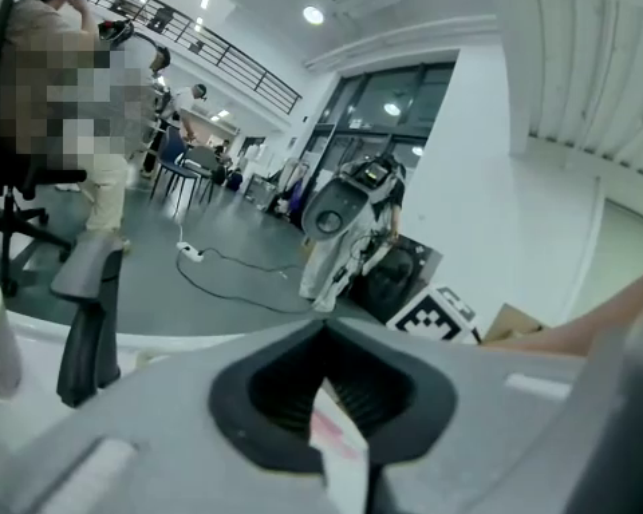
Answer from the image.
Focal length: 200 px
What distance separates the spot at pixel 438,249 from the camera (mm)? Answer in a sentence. Seen from the camera, the spot at pixel 438,249 lies at a depth of 2385 mm.
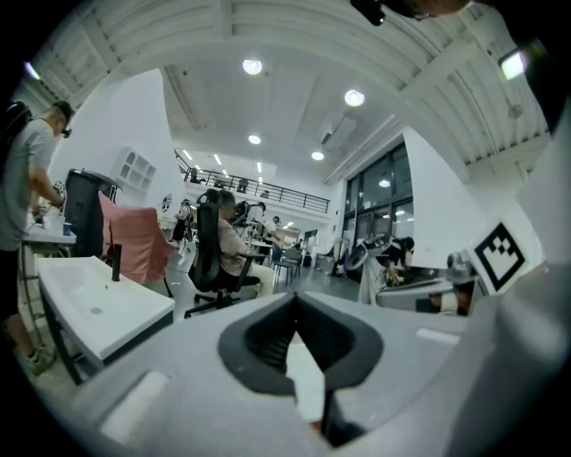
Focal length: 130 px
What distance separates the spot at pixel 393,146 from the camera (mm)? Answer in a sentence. Seen from the camera, the spot at pixel 393,146 lies at a depth of 3443 mm.
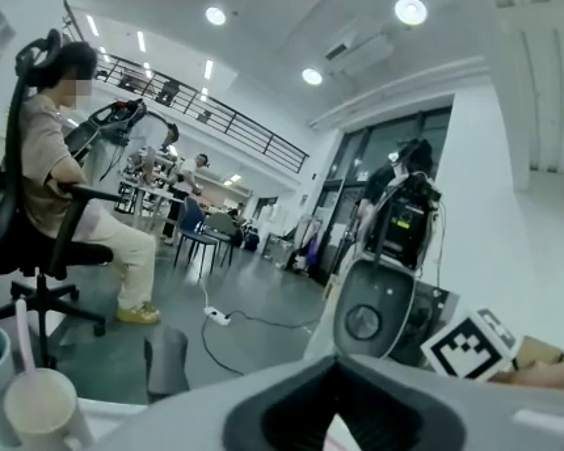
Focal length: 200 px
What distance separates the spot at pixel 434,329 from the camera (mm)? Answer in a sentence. Seen from the camera, the spot at pixel 434,329 lies at a depth of 1283 mm.
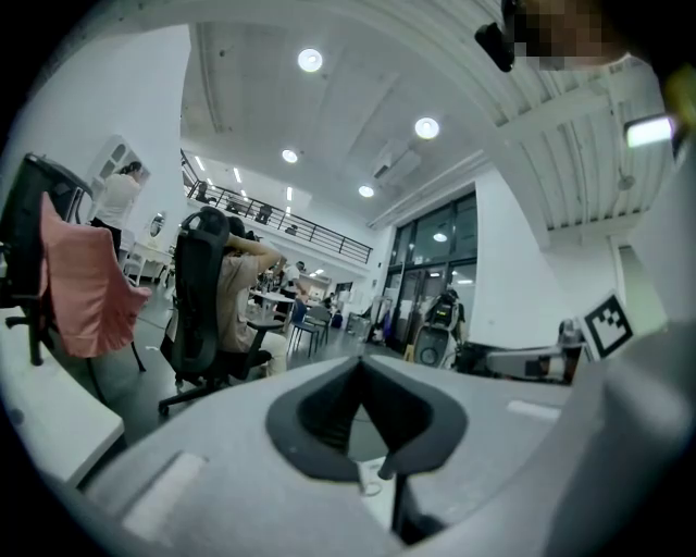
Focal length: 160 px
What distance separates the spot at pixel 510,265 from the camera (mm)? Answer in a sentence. Seen from the camera, the spot at pixel 510,265 lies at a depth of 2213 mm.
